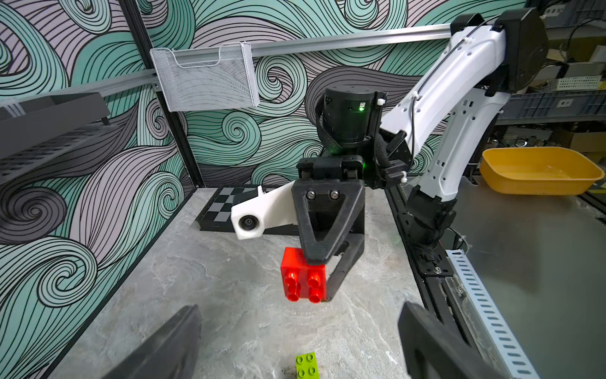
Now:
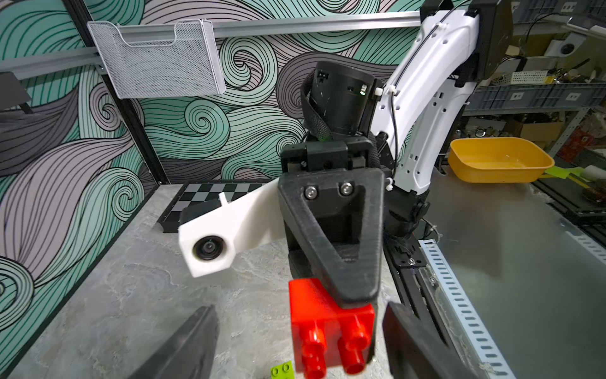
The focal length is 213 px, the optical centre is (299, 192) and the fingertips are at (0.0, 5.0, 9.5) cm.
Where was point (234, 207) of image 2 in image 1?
[265, 198]
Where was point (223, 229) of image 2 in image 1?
[257, 211]
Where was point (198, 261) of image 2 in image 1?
[242, 230]
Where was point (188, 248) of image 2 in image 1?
[236, 221]
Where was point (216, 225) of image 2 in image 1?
[253, 208]
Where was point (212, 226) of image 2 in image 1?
[250, 209]
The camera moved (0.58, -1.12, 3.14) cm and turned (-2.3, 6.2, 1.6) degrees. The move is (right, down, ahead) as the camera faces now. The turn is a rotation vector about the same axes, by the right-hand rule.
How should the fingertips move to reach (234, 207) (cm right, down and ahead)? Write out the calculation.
Match in image 1: (265, 198)
Lens distortion: small
Corrected for the turn = (265, 198) rotated by (2.3, -6.2, -1.6) degrees = (241, 191)
Disparity in y = 191 − 207 = -16 px
Pixels from centre = 191 − 192 = -1 px
Depth = (focal length × move down − pixels from centre × move ahead) / disparity = (213 × (-1.12) − (-1) × 3.14) / (-16) = (-238.56 − (-3.14)) / (-16) = -235.42 / (-16) = 14.7 cm
Right of the camera = (x − centre x) × depth / focal length = (234 − 299) × 14.7 / 213 = -4.5 cm
Down from the camera = (y − centre y) × depth / focal length = (207 − 192) × 14.7 / 213 = 1.0 cm
From the fingertips = (right, down, depth) − fingertips = (-4.5, 1.0, 14.7) − (0.0, 5.0, 9.5) = (-4.5, -4.0, 5.2) cm
Is that point where the fingertips would close? no
